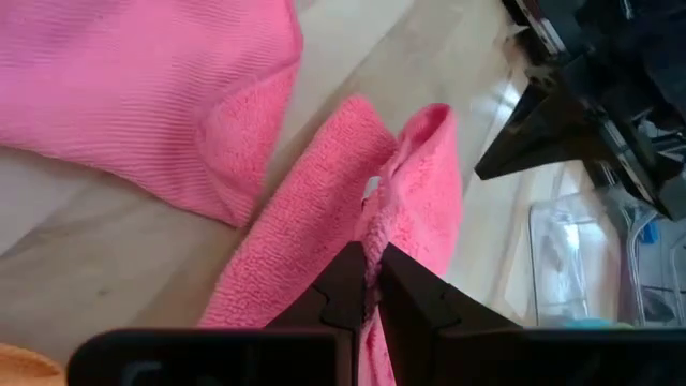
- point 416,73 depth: 10.7 in
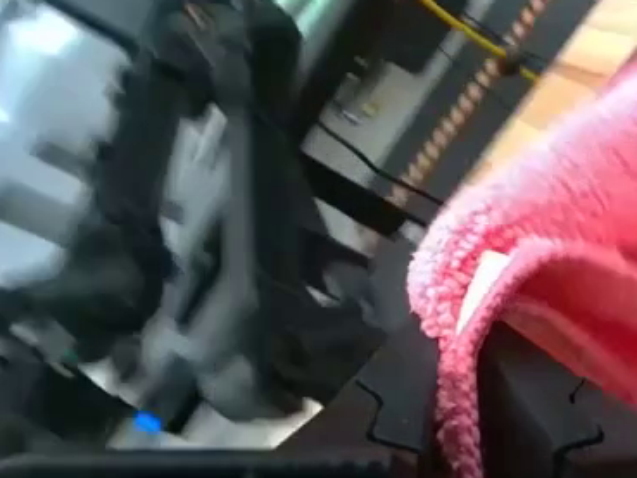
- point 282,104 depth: 17.7 in
